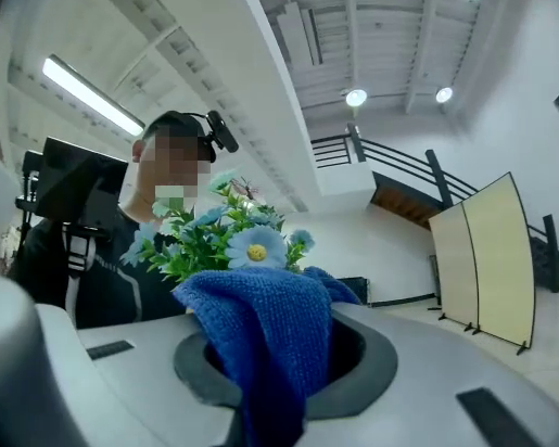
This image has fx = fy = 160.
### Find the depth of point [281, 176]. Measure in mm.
3033 mm

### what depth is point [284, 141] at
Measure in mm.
1656 mm

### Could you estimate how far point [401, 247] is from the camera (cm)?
341.4 cm

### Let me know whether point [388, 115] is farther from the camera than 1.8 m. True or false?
true

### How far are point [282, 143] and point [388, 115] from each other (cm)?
507.3 cm

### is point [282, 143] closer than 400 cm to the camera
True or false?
true

